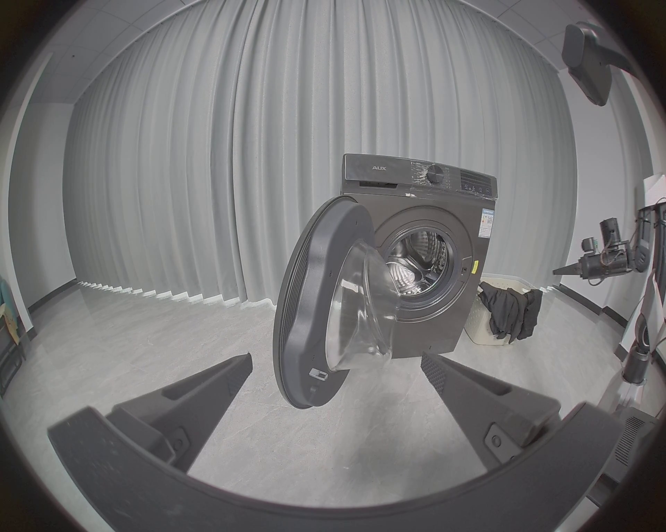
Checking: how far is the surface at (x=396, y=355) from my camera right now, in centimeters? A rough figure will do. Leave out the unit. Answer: 77
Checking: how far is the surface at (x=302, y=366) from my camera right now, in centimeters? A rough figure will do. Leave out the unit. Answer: 21
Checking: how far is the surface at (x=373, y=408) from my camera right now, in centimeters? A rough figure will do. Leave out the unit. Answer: 56
